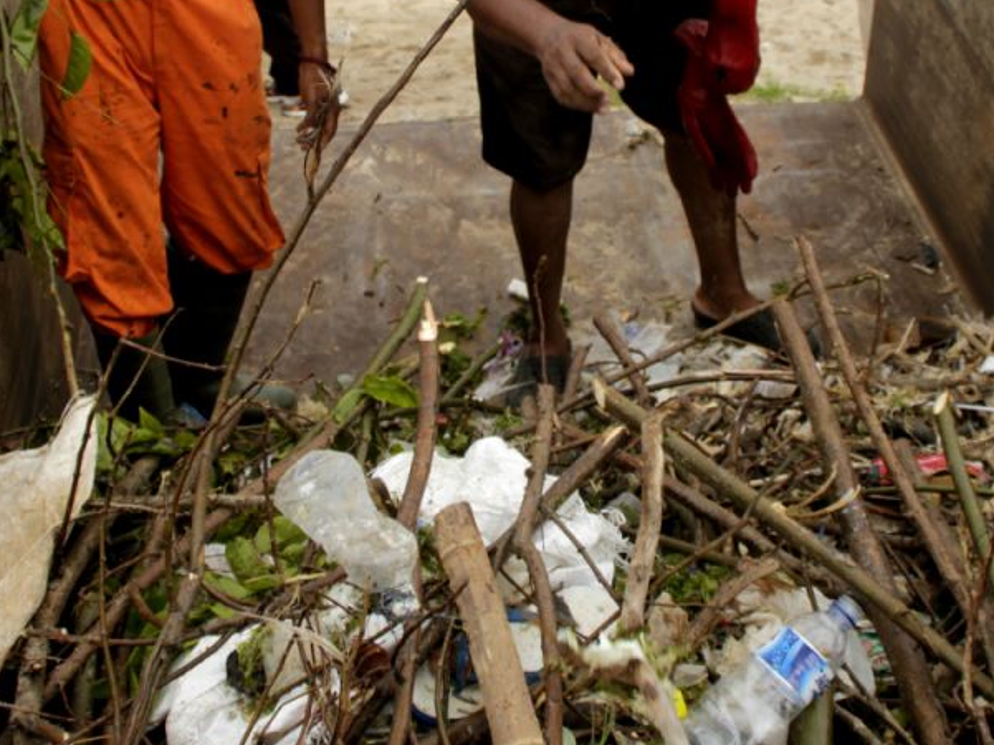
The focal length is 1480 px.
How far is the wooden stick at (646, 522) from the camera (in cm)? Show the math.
Endpoints: (656, 413), (632, 634)
Physical span ≈ 37.0 cm
Span in pixels = √((656 − 632)² + (634 − 413)²) = 222 px
Depth = focal length × physical span / span in pixels = 1480 × 37.0 / 222 = 246.7 cm
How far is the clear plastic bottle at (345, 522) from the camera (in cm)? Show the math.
Endpoints: (281, 476), (417, 608)
Physical span ≈ 33.6 cm
Span in pixels = √((417 − 281)² + (608 − 476)²) = 190 px
Depth = focal length × physical span / span in pixels = 1480 × 33.6 / 190 = 261.7 cm
